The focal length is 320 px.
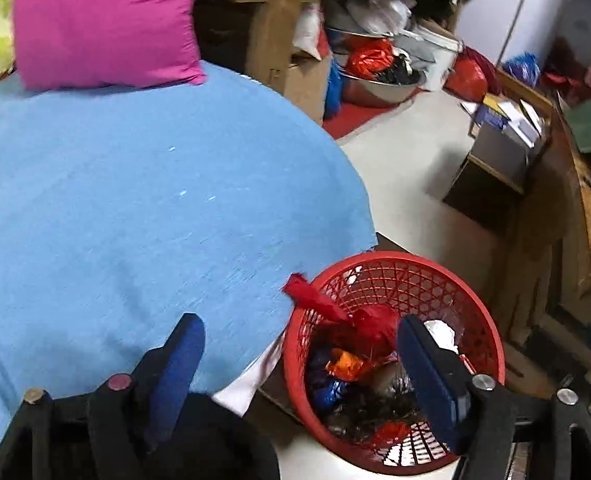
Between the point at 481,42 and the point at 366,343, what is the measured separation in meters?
2.259

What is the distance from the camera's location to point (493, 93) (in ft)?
5.003

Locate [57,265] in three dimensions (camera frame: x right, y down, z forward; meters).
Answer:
(-0.191, 0.021, 0.201)

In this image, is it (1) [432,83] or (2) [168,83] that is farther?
(1) [432,83]

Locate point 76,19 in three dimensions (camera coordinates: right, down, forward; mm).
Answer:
(-274, -273, 250)

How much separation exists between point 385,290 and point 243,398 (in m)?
0.217

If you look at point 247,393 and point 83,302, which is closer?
point 83,302

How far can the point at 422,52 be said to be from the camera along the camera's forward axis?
1272mm

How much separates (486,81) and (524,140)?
0.482 metres

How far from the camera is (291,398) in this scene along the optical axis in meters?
0.241

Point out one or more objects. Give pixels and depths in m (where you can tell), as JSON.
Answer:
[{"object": "orange wrapper", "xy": [345, 364], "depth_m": 0.311}, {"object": "blue bed cover", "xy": [92, 202], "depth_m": 0.244}, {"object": "red mesh basket", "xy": [479, 330]}]

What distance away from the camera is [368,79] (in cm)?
110.8

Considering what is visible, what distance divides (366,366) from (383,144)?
3.262 ft

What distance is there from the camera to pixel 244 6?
56.7 cm

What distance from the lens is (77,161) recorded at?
272 mm

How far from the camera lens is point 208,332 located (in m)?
0.220

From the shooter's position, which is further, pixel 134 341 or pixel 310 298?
pixel 310 298

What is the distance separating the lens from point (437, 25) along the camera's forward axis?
55.73 inches
